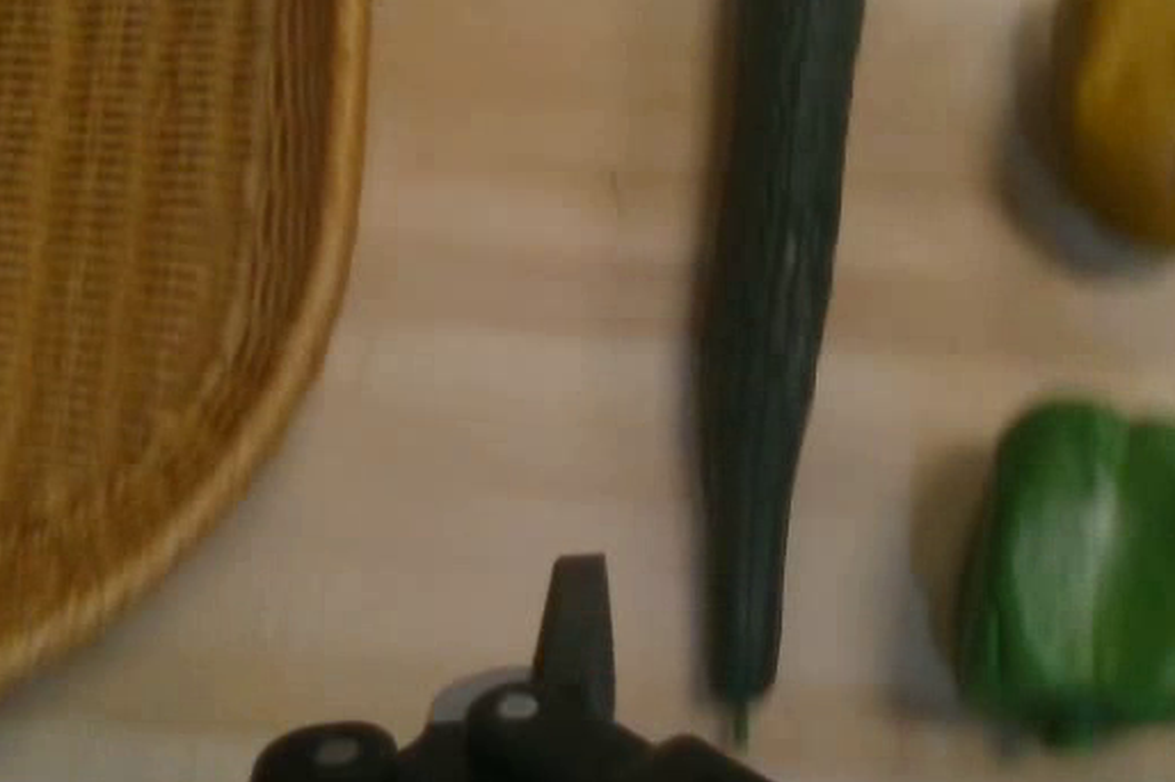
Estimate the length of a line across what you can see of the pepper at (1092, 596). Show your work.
Physical span ≈ 9.3 cm
Edges: (1084, 747), (1104, 404)
Span in pixels = √((1104 - 1084)² + (747 - 404)²) = 344 px
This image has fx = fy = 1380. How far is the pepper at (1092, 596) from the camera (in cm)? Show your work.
Depth = focal length × physical span / span in pixels = 1380 × 9.3 / 344 = 37.3 cm
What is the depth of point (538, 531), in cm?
40.3
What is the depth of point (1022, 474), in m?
0.370
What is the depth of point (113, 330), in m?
0.414
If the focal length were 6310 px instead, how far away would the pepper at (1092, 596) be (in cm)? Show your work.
Depth = focal length × physical span / span in pixels = 6310 × 9.3 / 344 = 170.6 cm
